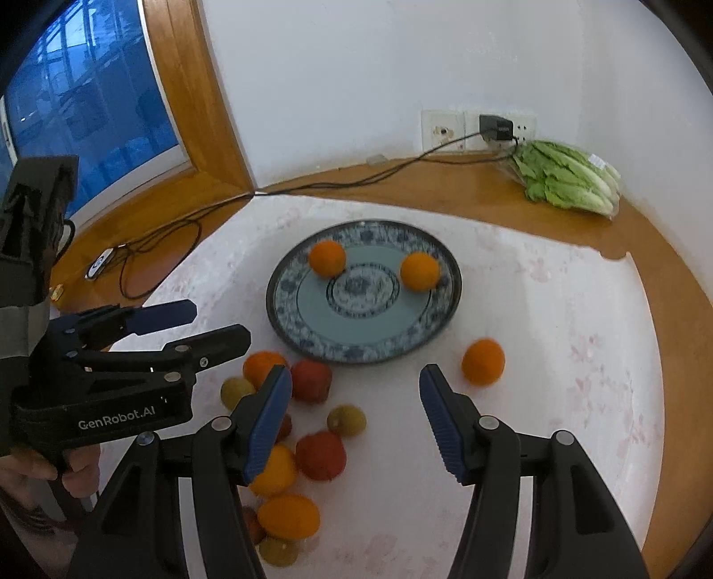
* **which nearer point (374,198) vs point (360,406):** Point (360,406)
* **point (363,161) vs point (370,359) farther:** Point (363,161)
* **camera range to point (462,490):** 0.137 metres
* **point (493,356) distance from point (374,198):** 0.293 metres
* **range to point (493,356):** 0.168 metres
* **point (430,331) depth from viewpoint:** 0.203 metres
